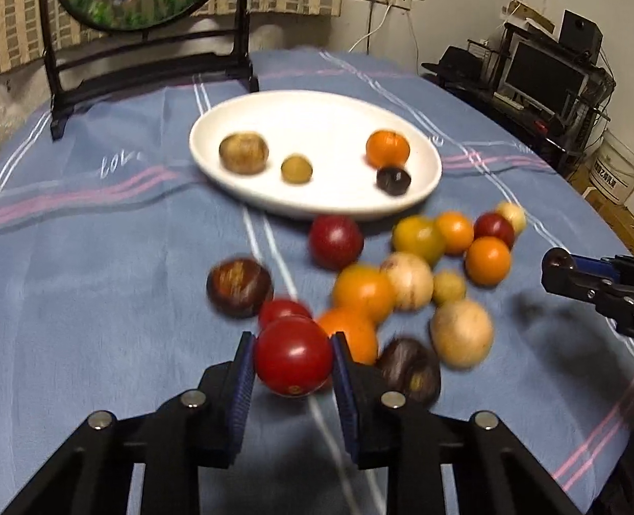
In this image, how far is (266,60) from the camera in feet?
1.910

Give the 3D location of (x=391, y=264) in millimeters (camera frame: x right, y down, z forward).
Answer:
(49, 4, 204)

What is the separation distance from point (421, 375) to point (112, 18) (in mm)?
602

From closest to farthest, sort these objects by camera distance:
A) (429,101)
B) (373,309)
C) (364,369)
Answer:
(364,369) < (373,309) < (429,101)

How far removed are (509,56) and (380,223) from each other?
5.377ft

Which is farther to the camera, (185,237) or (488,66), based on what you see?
(488,66)

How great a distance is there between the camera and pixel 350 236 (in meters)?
0.208

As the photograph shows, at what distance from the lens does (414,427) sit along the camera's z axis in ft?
0.223

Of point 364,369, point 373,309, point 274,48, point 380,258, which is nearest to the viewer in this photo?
point 364,369

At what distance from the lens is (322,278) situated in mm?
217

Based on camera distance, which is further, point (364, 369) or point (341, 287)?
point (341, 287)

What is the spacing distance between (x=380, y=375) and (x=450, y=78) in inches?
55.03

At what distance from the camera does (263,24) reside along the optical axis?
0.933 meters

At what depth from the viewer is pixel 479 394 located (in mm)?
168

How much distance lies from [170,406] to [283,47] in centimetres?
129.8

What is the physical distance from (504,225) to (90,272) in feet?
1.104

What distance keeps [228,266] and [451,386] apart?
0.160 m

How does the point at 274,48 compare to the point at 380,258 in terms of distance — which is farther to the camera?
the point at 274,48

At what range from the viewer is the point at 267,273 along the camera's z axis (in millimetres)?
194

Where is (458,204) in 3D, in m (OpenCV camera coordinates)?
(0.148, -0.055, 0.302)

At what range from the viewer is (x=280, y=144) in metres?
0.327

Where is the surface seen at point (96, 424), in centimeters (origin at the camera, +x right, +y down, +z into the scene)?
(-5.4, 4.2, 5.6)

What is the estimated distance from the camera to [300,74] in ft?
1.711
